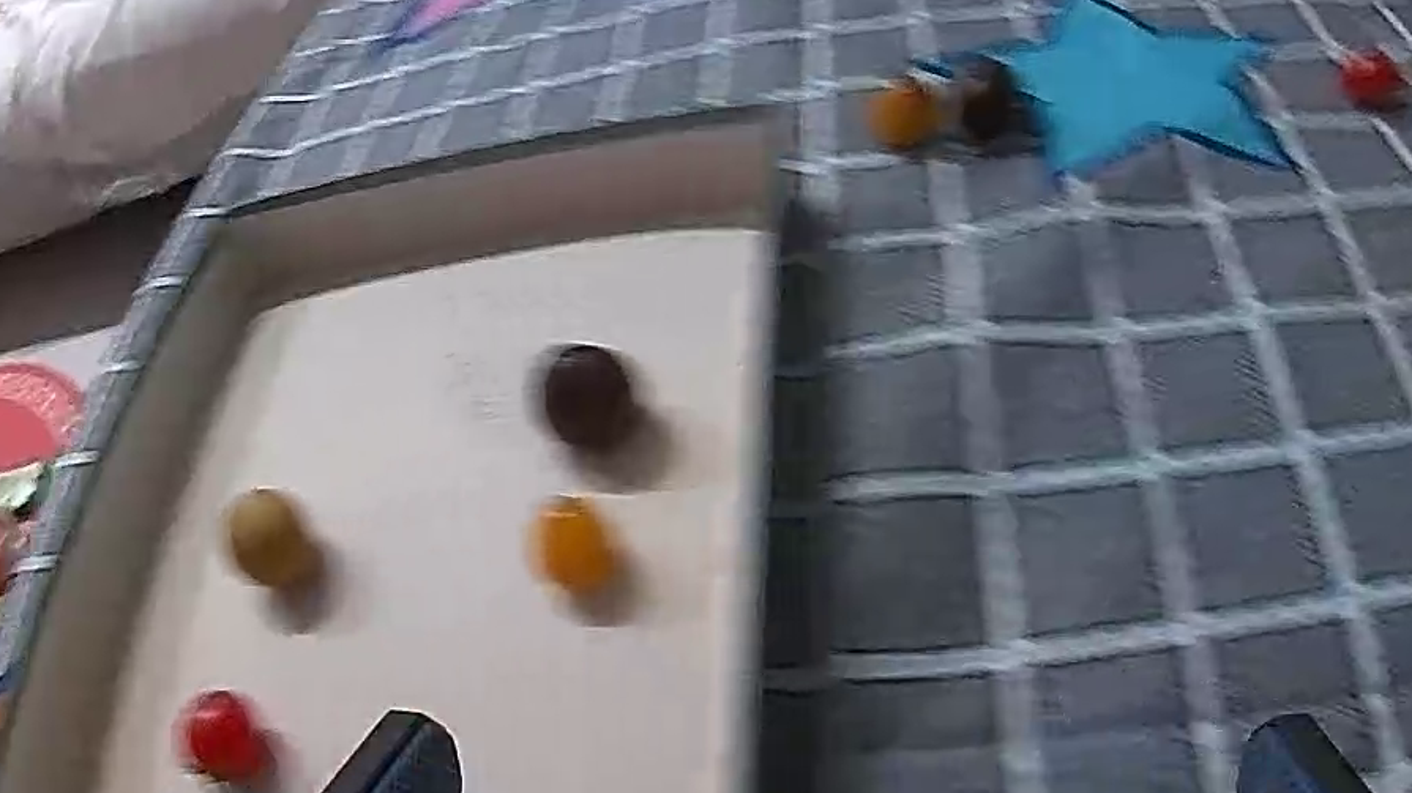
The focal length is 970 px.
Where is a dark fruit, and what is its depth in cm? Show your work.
Pixel: (586, 393)
Edges: (573, 342), (604, 456)
Size in the image = √((604 − 573)² + (456 − 342)²) = 118 px
Physical size ≈ 2.9 cm
Depth = focal length × physical size ÷ size in the image = 970 × 2.9 ÷ 118 = 23.8 cm
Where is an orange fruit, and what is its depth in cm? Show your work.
Pixel: (573, 546)
Edges: (576, 497), (576, 596)
Size in the image = 596 − 497 = 99 px
Physical size ≈ 2.2 cm
Depth = focal length × physical size ÷ size in the image = 970 × 2.2 ÷ 99 = 21.6 cm
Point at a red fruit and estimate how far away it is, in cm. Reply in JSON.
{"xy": [218, 730], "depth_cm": 18.7}
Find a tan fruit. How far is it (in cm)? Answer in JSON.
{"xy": [268, 538], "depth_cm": 21.6}
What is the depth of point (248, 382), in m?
0.281
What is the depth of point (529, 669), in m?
0.209
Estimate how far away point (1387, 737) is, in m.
0.176
